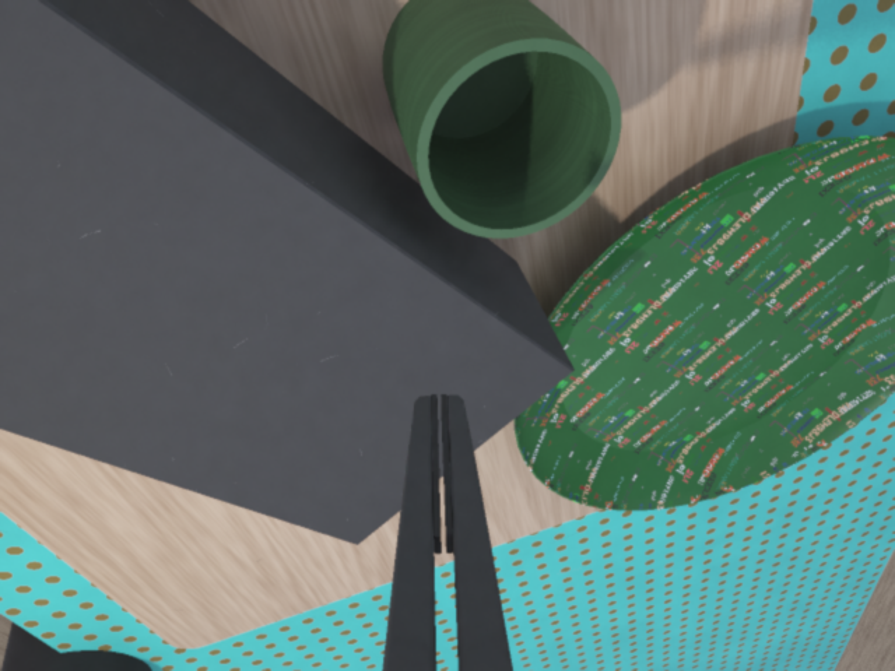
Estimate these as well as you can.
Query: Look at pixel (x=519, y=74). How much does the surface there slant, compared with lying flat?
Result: 0°
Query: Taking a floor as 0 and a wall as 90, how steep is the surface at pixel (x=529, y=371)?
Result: 0°
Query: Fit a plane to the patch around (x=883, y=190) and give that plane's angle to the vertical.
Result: 62°
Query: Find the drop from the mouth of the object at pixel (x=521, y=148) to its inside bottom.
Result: 59mm
